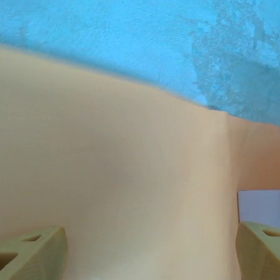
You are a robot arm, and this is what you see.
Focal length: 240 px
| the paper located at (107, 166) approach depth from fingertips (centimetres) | 5.1 |
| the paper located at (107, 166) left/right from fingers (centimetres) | 2.4 left |
